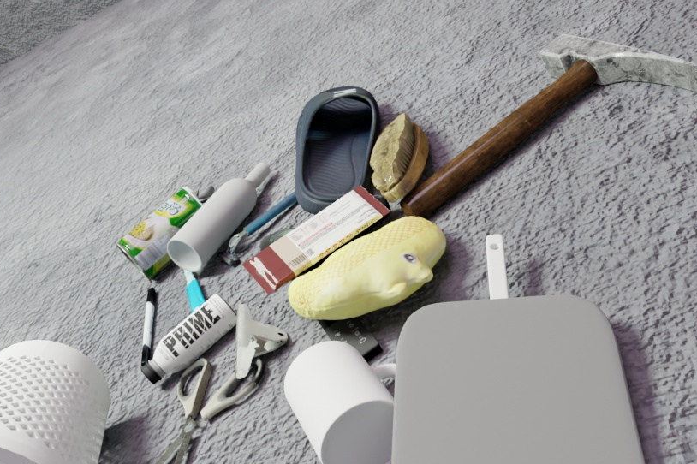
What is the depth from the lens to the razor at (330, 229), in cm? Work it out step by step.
Edges: (283, 261), (376, 198)
Actual size across the line of sight ≈ 12.6 cm
Size in the image = √((376 − 283)² + (261 − 198)²) = 112 px
Focal length ≈ 790 px
Depth = focal length × actual size ÷ size in the image = 790 × 12.6 ÷ 112 = 88.9 cm
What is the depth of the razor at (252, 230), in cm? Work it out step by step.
Edges: (293, 191), (225, 262)
Actual size across the line of sight ≈ 12.5 cm
Size in the image = √((293 − 225)² + (262 − 191)²) = 98 px
Depth = focal length × actual size ÷ size in the image = 790 × 12.5 ÷ 98 = 100.8 cm
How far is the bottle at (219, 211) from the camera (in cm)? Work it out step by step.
Edges: (264, 162), (177, 265)
Actual size across the line of sight ≈ 17.7 cm
Size in the image = √((264 − 177)² + (265 − 162)²) = 135 px
Depth = focal length × actual size ÷ size in the image = 790 × 17.7 ÷ 135 = 103.6 cm
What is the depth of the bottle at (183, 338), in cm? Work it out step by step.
Edges: (146, 377), (229, 305)
Actual size across the line of sight ≈ 11.9 cm
Size in the image = √((229 − 146)² + (377 − 305)²) = 110 px
Depth = focal length × actual size ÷ size in the image = 790 × 11.9 ÷ 110 = 85.5 cm
